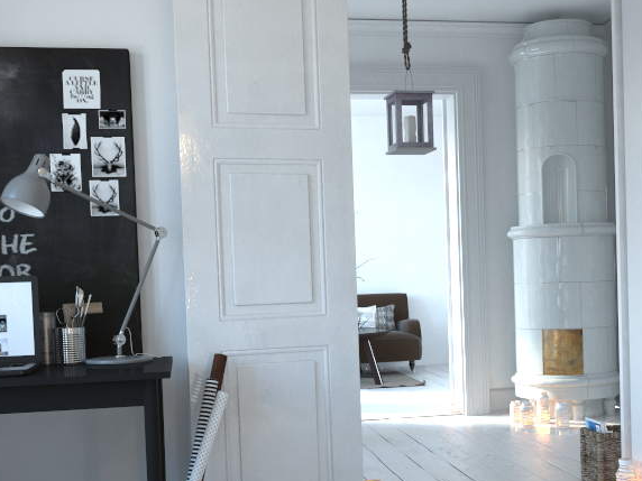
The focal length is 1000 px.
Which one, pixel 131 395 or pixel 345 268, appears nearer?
pixel 131 395

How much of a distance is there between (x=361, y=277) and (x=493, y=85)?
421cm

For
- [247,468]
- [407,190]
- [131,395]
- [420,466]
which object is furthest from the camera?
[407,190]

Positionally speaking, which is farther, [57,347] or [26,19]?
[26,19]

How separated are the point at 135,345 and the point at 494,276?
392cm

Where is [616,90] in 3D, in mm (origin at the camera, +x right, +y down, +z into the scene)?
(1328, -676, 4445)

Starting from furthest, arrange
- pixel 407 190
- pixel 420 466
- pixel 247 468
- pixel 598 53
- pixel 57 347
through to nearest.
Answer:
1. pixel 407 190
2. pixel 598 53
3. pixel 420 466
4. pixel 247 468
5. pixel 57 347

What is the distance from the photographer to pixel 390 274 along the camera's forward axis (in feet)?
36.5

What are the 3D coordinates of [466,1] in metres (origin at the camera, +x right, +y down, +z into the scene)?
(0.96, -1.57, 6.62)

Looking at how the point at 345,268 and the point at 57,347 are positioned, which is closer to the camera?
the point at 57,347

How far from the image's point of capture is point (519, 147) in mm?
6966

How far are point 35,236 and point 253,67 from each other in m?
1.02

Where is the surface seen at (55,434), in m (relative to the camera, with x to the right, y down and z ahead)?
(-1.00, 0.73, 3.80)

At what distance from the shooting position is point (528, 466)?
16.7 ft

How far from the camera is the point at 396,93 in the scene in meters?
5.41

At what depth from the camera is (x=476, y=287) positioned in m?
7.11

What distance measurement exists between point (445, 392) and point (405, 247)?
9.66 ft

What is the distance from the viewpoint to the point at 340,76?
3918 mm

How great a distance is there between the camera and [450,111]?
7274mm

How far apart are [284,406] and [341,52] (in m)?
1.39

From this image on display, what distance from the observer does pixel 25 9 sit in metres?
3.85

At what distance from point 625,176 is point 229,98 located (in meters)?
1.83

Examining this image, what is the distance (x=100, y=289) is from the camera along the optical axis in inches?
149
